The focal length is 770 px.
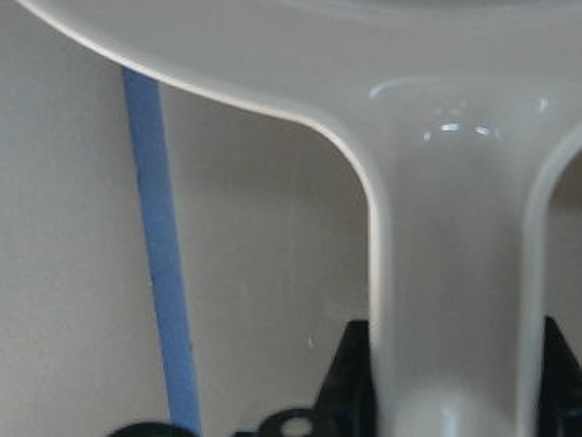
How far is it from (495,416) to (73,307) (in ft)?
0.484

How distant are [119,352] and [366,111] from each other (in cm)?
13.3

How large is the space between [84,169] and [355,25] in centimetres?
9.5

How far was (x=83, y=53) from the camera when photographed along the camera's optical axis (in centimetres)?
21.3

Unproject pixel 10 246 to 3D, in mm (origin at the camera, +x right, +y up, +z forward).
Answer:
(-81, -8, 240)

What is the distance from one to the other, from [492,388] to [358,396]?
2.5 cm

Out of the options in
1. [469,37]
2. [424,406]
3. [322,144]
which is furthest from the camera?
[322,144]

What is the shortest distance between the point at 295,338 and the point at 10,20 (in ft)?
0.382

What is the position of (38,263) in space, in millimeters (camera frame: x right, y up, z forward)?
(-73, -13, 240)

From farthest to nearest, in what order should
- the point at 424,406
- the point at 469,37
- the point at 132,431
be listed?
the point at 469,37
the point at 424,406
the point at 132,431

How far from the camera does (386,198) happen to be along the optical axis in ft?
0.463

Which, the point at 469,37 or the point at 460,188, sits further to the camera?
the point at 469,37

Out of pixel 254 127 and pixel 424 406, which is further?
pixel 254 127

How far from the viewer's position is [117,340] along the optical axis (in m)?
0.242

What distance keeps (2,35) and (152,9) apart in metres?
0.077

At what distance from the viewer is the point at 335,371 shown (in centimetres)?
13.4

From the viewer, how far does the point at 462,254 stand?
138 mm

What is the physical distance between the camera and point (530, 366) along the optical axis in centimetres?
13.1

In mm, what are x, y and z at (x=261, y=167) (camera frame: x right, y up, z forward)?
(-8, 14, 211)

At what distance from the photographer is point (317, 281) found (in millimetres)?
218

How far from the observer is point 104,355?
24.5 centimetres

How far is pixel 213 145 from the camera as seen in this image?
21.2cm

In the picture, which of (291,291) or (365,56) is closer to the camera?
(365,56)
